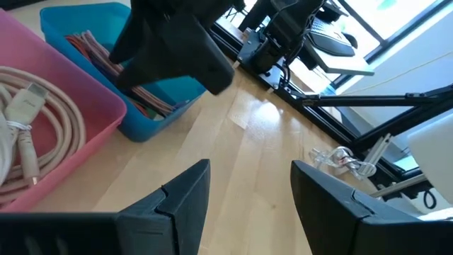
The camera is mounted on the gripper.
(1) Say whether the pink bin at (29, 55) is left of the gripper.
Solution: Yes
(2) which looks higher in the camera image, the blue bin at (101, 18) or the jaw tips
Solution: The blue bin at (101, 18)
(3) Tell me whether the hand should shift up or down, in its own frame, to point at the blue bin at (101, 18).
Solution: Up
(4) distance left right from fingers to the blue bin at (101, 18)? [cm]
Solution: 20.6 cm left
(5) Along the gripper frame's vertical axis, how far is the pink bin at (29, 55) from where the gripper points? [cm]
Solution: 4.7 cm up
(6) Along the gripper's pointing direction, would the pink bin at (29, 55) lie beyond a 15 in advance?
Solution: No
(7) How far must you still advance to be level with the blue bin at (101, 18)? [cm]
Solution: About 28.7 cm
